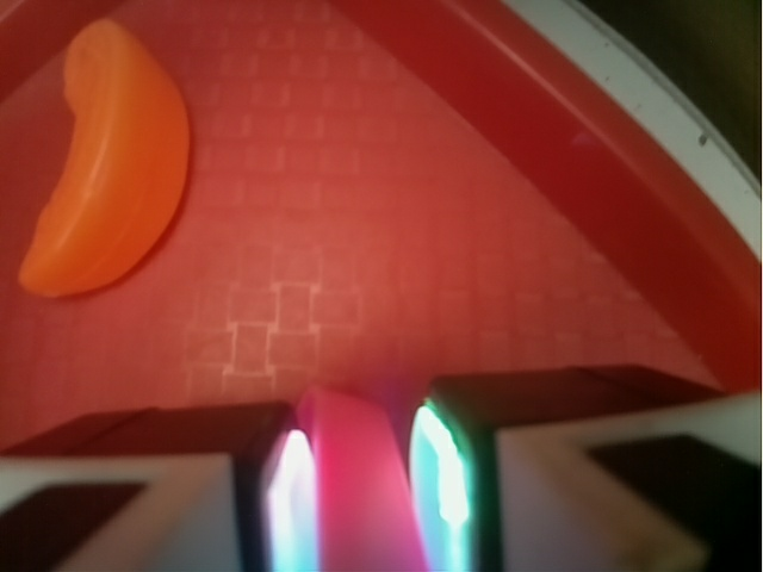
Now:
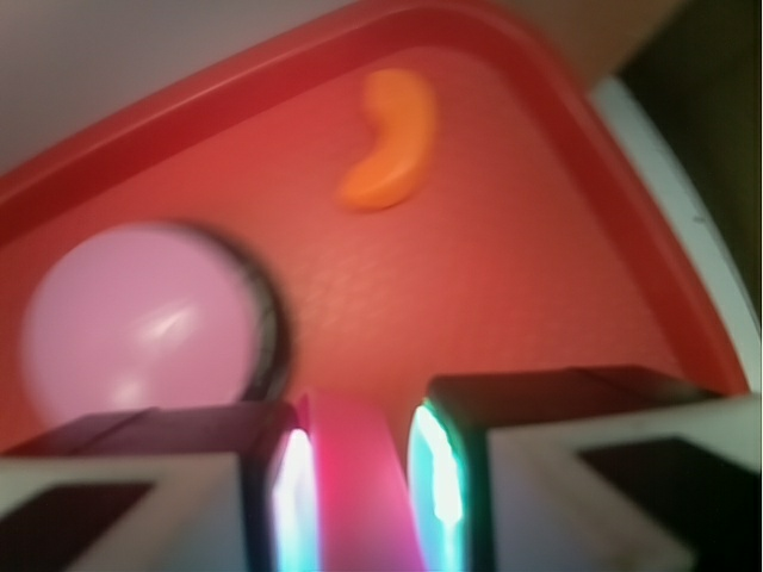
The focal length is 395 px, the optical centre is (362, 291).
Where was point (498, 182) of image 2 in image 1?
[328, 172]
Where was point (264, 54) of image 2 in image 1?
out of view
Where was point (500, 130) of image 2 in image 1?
[312, 80]
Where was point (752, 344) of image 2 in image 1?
out of view
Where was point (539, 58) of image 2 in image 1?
out of view
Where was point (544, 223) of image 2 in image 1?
[430, 222]
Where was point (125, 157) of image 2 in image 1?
out of view
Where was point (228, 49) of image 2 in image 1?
out of view
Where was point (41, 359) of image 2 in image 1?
out of view
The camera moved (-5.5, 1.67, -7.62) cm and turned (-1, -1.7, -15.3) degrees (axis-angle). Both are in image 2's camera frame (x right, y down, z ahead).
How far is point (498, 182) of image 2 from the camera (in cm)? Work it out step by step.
Same point in image 1: (328, 172)
Lens distortion: small
Corrected for the turn = (328, 172) rotated by (1, 1.7, 15.3) degrees = (373, 161)
Parallax in x = 373 - 498 = -125 px
Pixels from centre = 373 - 362 = 11 px
Depth = (focal length · move right - pixels from centre · move ahead) / parallax = (395 · (-5.5) - 11 · (-7.62)) / (-125) = (-2172.5 - (-83.82)) / (-125) = -2088.68 / (-125) = 16.7 cm
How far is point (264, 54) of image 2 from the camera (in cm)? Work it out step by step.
Same point in image 1: out of view, so can't triangulate
Depth ≈ 14.8 cm
